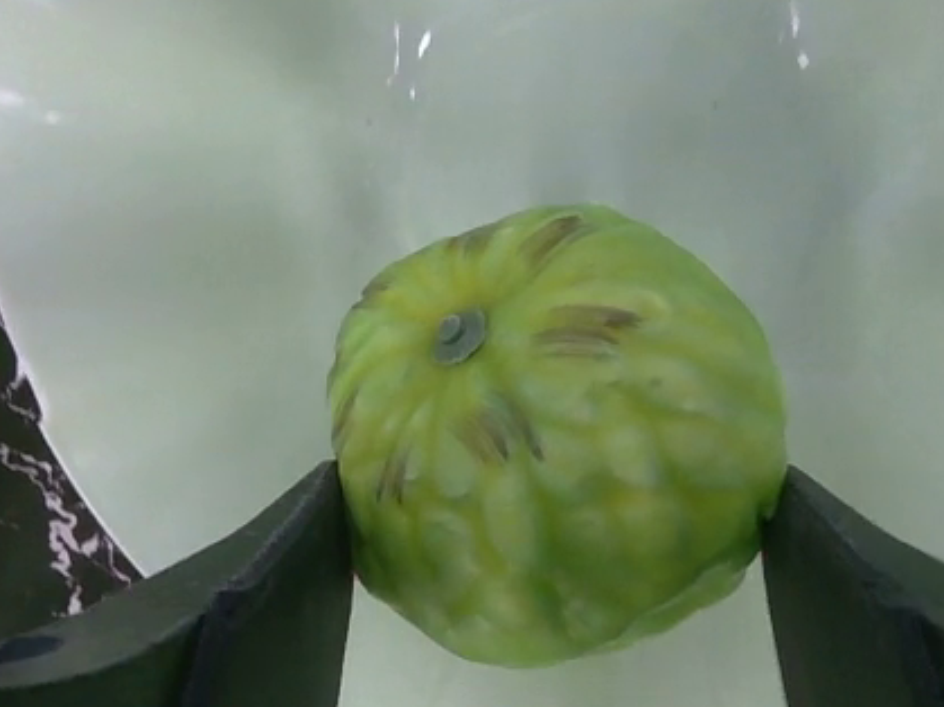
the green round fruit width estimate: 7 cm.
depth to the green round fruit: 11 cm.
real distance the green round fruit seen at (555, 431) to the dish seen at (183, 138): 12 cm.
